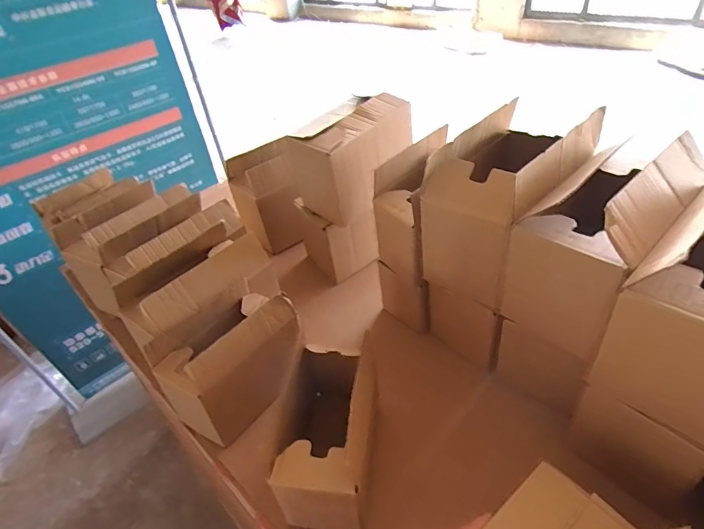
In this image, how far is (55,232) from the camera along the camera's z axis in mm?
801

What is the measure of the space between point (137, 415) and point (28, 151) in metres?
1.07

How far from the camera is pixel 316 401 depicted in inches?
28.52

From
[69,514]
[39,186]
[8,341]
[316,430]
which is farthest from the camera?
[8,341]

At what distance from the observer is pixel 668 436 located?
45.9 cm

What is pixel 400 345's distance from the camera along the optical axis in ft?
2.50

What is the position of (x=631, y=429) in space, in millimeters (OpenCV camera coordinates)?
(332, 195, 492)

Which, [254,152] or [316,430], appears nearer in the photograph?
[316,430]

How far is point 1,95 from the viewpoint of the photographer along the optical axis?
3.428 ft

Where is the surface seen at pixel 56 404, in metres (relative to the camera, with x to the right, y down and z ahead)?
(-1.189, 0.563, 1.671)

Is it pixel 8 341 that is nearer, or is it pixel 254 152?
pixel 254 152

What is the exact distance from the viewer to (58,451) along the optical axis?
1550 mm

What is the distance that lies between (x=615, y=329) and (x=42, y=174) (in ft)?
4.72

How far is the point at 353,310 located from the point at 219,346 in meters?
0.35

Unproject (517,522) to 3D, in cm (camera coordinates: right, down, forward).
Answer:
(16.6, 25.9, 41.8)

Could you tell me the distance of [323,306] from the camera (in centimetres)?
84.3

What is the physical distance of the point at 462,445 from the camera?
665 mm

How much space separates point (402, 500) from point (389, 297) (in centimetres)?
34.0

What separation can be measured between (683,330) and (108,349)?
71.67 inches

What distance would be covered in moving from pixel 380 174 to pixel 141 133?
1034 mm

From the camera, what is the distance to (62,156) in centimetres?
120.9

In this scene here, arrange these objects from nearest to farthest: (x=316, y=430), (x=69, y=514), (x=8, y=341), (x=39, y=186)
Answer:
(x=316, y=430), (x=39, y=186), (x=69, y=514), (x=8, y=341)
